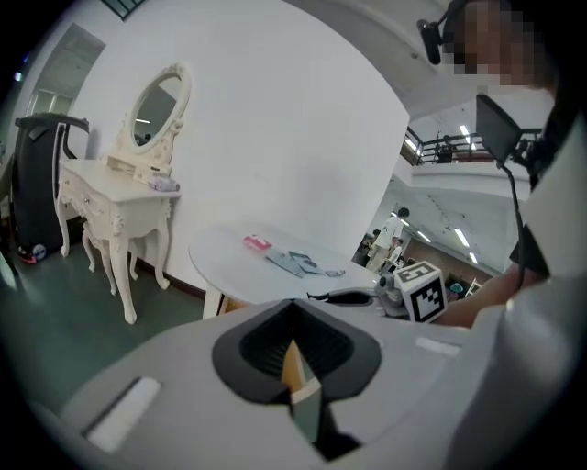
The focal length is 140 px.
Input: Give me the range from the camera to the surface at 286,276.
Output: 408 millimeters
Input: Kindly provide the distance between the surface at 271,239 and the surface at 286,276.
Output: 265 millimeters
Input: For this image, determine the depth of the surface at 271,239.
Output: 636 millimeters
